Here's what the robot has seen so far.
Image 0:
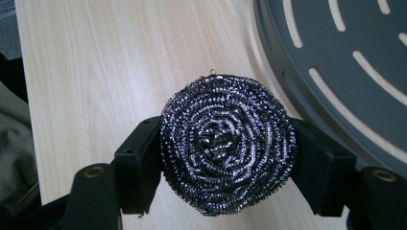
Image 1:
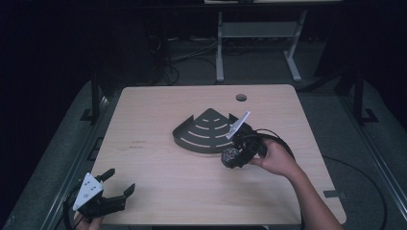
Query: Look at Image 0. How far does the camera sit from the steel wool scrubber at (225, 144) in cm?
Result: 7.1 centimeters
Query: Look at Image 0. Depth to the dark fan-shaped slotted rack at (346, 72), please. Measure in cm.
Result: 17.5 centimeters
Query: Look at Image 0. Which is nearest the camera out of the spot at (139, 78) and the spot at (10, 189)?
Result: the spot at (139, 78)
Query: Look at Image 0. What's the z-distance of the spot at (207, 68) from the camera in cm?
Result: 19.2 centimeters
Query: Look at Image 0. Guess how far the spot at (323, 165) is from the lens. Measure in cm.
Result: 6.7 centimeters
